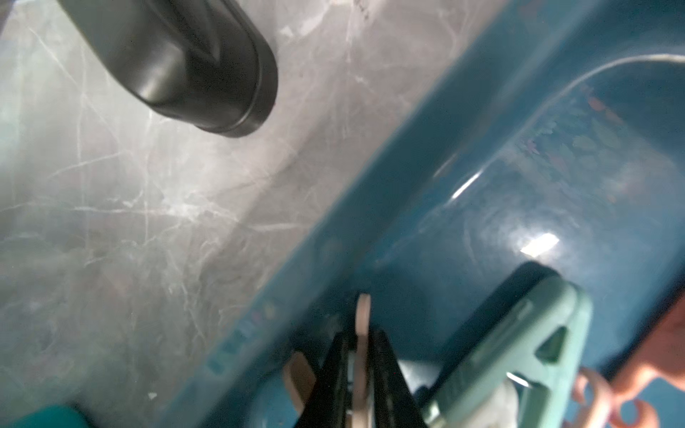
**Estimate how far the blue tray at pixel (464, 167) sits to the left or right of the gripper tips. No need to be exact. Tell me briefly.**
Just about 35 millimetres right.

**How far is the pale clothespin at pixel (363, 307) displaced sideways from the gripper fingers? No need to be exact. Tell me briefly.**
Close to 3 millimetres right.

**Based on the hand-eye camera, up or down to aim at the pale clothespin at pixel (363, 307)? Answer in a sentence.**
I'd say up.

**For the tool to point directly at the blue tray at pixel (464, 167), does it move up or down in the camera picture? Answer in a sentence.**
Move the hand up.

